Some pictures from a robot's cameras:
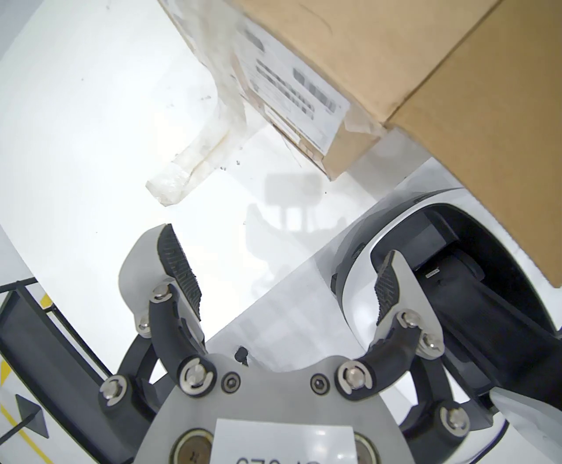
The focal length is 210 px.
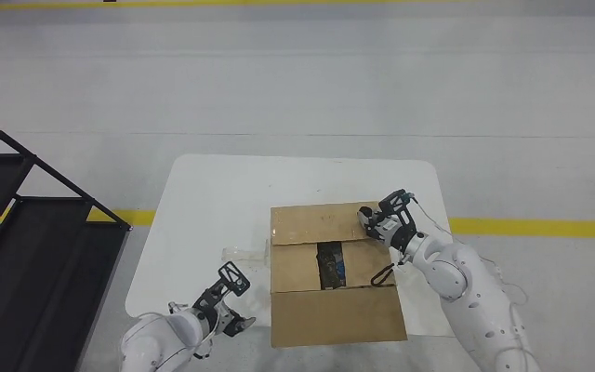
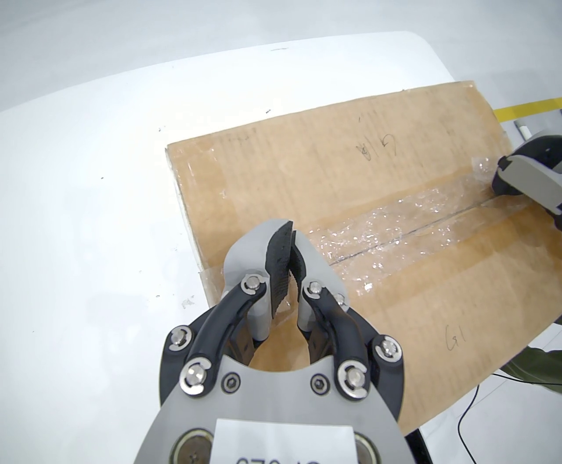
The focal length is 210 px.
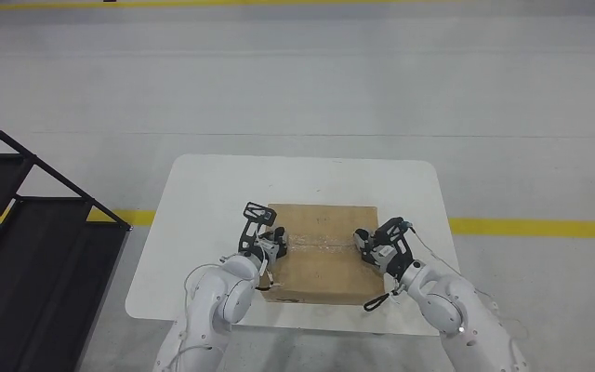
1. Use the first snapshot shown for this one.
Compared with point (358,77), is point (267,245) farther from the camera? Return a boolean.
true
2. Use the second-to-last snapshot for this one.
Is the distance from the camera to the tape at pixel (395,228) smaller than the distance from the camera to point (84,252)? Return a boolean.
true
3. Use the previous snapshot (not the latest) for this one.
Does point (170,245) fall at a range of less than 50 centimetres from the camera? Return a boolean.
true
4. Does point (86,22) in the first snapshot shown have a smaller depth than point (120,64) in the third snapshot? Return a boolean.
true
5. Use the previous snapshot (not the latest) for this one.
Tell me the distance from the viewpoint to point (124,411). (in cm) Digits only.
23.8
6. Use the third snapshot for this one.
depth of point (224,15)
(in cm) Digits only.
116.3
